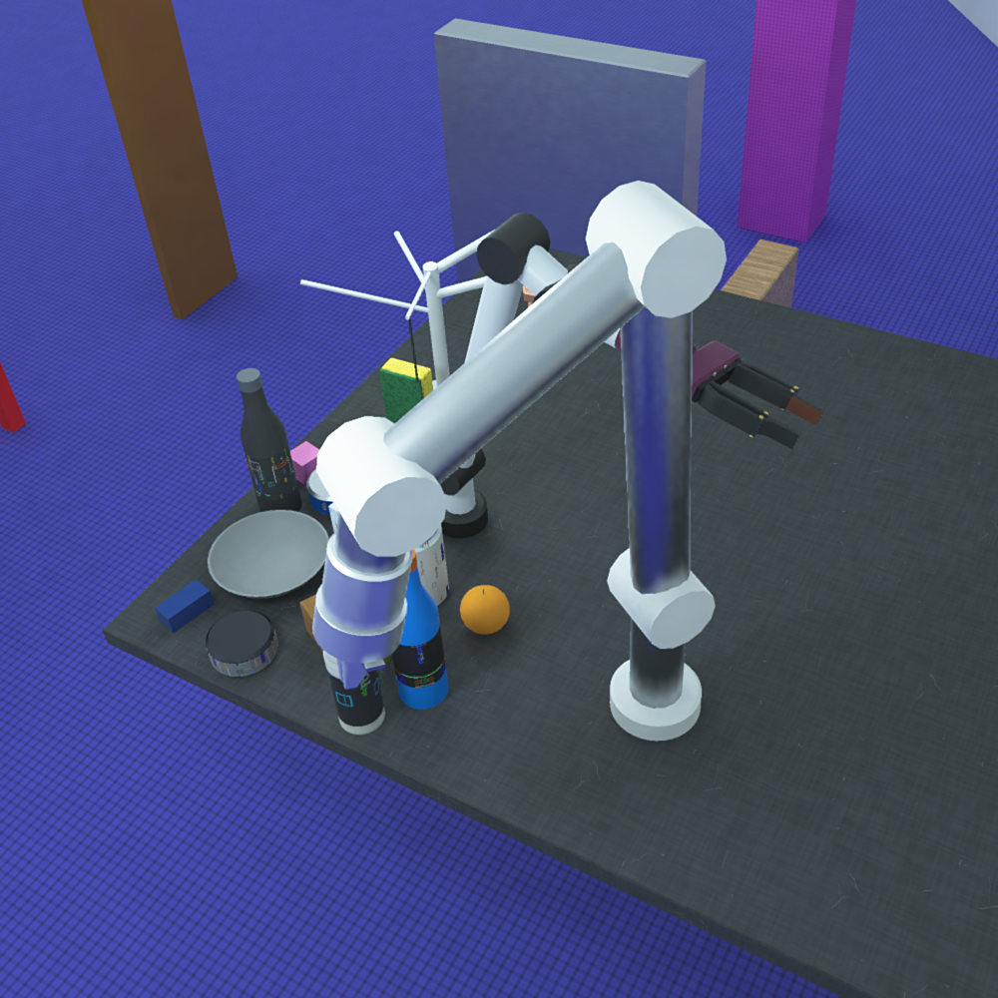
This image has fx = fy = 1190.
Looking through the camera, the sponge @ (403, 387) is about 1.64 meters away.
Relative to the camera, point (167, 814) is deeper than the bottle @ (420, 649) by 0.79 meters.
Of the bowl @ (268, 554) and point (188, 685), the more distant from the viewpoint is point (188, 685).
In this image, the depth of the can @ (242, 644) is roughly 1.45 meters.
